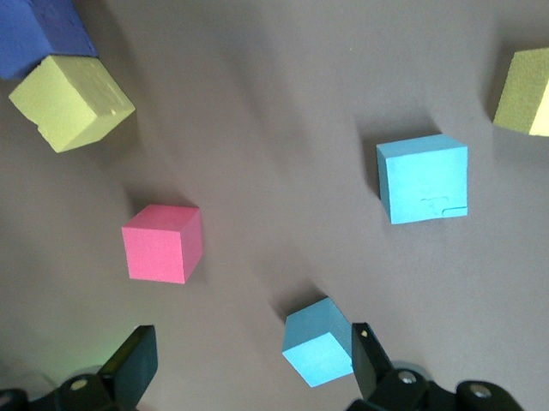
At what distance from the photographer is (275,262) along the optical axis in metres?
0.376

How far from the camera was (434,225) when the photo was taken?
336mm

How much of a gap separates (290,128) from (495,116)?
183mm

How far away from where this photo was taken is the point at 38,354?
1.596 feet

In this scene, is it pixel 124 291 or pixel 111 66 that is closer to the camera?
pixel 111 66

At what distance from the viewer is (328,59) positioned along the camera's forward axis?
0.292m

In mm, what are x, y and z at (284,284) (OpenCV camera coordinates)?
(9, 91, 385)

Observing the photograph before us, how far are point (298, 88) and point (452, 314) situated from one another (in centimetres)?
29.9

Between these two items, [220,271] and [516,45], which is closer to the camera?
[516,45]

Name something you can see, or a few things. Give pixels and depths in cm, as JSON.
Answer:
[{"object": "red block", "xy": [164, 243], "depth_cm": 31.8}]

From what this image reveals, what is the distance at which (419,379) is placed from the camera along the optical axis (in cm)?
10.2

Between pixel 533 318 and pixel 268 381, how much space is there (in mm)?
325

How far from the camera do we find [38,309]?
45.2 cm

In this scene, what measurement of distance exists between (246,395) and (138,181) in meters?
0.326

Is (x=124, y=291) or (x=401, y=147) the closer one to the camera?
(x=401, y=147)

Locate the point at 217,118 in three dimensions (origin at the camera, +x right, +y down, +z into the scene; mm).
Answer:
(-58, -86, 324)

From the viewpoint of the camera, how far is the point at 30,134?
0.358 meters

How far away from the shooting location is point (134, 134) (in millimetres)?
341
